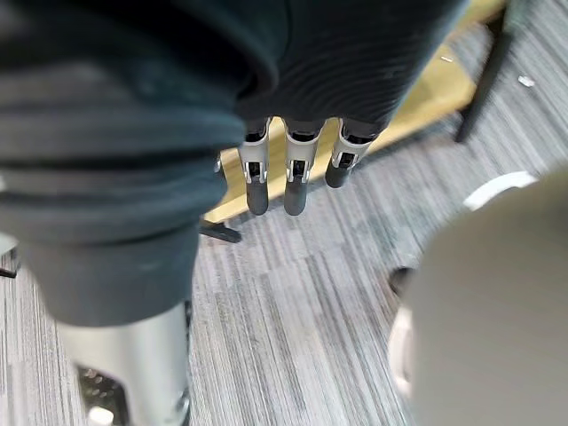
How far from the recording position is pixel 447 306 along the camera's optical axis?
0.17 metres

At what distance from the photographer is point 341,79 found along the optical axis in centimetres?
6.4

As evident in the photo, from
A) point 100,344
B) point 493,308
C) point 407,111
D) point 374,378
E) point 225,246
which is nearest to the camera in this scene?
point 100,344

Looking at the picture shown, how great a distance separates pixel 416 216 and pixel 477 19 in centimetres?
33.4

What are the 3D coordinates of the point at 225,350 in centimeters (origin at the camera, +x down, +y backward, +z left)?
(30.9, -66.1, 12.4)

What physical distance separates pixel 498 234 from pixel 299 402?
56.9 cm

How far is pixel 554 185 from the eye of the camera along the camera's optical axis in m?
0.14

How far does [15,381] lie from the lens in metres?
0.94

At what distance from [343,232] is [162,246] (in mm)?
572

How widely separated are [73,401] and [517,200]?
1153 mm

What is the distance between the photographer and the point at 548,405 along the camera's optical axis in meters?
0.13

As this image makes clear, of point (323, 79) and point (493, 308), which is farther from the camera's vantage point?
point (493, 308)

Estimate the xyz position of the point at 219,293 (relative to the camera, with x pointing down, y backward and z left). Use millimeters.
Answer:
(178, -694, 146)

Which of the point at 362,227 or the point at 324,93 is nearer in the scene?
the point at 324,93

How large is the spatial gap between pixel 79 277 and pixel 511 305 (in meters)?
0.19

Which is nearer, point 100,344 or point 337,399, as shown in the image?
point 100,344

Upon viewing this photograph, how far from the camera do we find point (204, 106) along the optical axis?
1.85 inches

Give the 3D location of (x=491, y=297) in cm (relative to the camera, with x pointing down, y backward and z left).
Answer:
(4.2, -15.2, -12.2)

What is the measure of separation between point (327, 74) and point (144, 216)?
0.165 ft

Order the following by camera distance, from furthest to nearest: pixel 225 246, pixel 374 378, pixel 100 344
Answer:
1. pixel 225 246
2. pixel 374 378
3. pixel 100 344

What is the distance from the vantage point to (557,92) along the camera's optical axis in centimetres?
49.2

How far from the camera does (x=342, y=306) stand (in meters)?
0.57

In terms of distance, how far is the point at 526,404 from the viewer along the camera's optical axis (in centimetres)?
13.4
